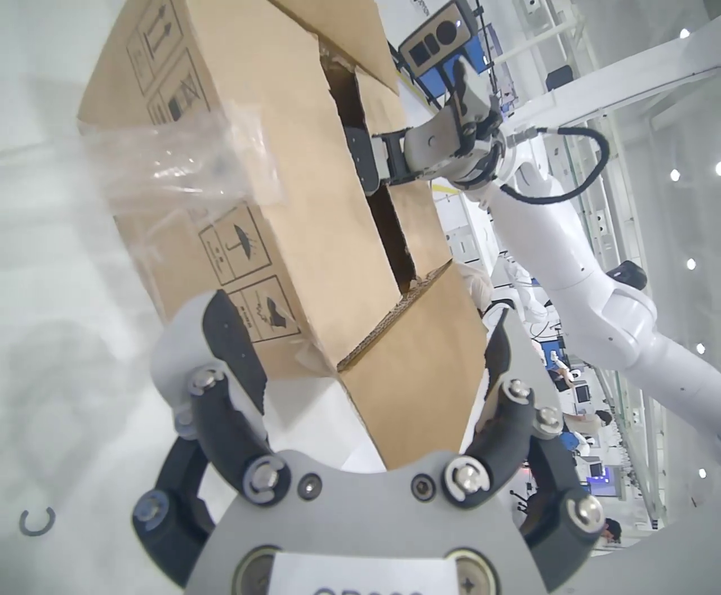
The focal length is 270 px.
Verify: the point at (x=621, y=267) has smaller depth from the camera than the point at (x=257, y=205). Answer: No
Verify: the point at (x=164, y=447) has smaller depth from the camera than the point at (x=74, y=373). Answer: No
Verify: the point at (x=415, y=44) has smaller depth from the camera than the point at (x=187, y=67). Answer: No
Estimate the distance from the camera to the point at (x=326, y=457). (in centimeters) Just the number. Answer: 32.7
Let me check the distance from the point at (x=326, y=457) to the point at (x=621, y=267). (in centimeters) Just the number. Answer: 205.2
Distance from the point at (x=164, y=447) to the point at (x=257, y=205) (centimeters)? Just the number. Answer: 20.5
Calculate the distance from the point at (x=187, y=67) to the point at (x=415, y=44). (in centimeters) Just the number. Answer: 21.1
